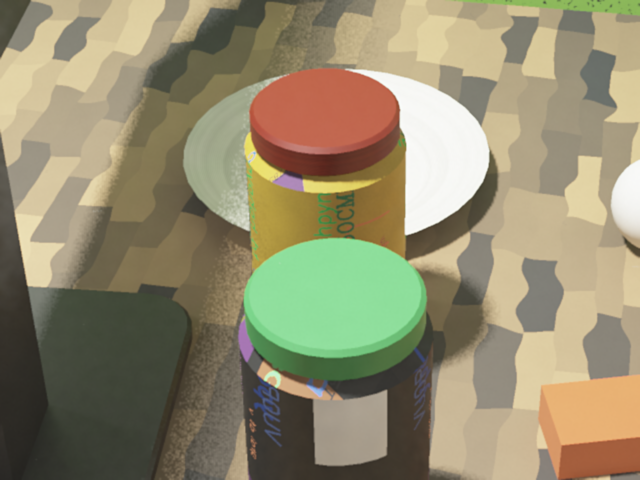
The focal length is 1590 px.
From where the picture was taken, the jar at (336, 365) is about 22 inches away.
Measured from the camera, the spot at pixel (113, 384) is 29 inches away.
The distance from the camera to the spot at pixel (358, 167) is 26 inches.
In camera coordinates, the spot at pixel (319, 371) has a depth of 22 inches.
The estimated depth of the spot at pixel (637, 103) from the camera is 36 inches.
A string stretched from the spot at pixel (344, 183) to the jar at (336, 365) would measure 5 inches.
